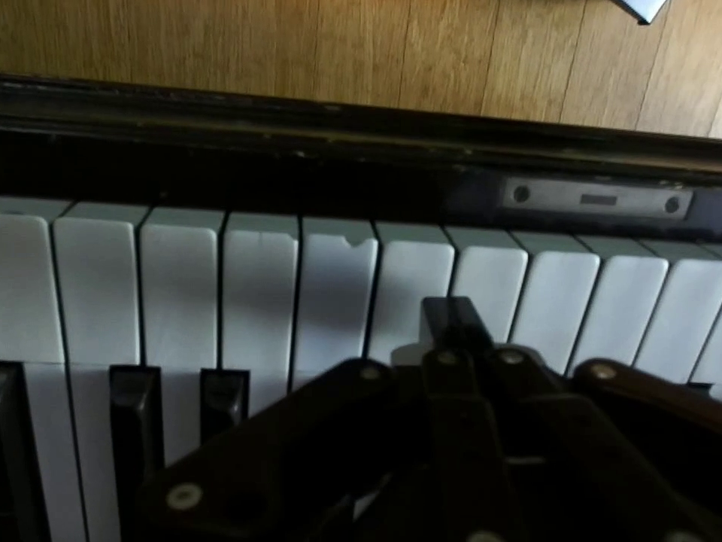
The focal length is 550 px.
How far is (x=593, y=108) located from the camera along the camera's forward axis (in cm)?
89.8

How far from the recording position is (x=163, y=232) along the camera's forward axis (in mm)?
154

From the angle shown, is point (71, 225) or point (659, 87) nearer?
point (71, 225)

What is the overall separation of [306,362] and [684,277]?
124 mm

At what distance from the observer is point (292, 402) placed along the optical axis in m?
0.109

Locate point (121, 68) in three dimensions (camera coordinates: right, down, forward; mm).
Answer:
(-345, -290, 784)

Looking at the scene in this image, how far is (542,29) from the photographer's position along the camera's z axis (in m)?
0.839

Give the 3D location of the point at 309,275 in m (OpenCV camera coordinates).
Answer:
(-0.016, 0.001, 0.165)

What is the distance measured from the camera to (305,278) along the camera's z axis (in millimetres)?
165

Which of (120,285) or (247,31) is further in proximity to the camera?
(247,31)

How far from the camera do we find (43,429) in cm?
17.5

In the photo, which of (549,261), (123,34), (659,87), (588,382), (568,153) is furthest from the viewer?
(659,87)

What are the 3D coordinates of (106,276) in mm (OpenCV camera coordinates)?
(-74, 2, 157)

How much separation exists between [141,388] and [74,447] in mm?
37

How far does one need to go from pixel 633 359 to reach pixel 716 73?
3.005 feet

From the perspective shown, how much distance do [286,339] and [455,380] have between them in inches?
2.73

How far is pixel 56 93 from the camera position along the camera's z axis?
0.193m

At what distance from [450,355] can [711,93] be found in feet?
3.287

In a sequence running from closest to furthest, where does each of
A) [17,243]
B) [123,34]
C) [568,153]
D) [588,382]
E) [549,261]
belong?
[588,382]
[17,243]
[549,261]
[568,153]
[123,34]

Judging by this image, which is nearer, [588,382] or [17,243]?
[588,382]

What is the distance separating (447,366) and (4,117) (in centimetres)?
14.5

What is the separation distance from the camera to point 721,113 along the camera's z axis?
928 mm

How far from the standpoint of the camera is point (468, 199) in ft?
0.596
